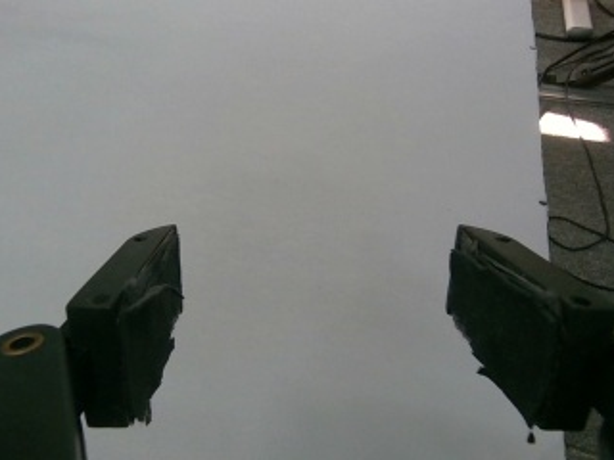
From the camera, how far is pixel x=290, y=186? No need to be exact.
Answer: ~0.22 m.
Which is farther out, pixel x=467, y=125 or pixel x=258, y=340?
Answer: Pixel x=467, y=125.
Guess how far pixel x=480, y=156 is from the lens. No need to be exact.
Answer: ~0.23 m.
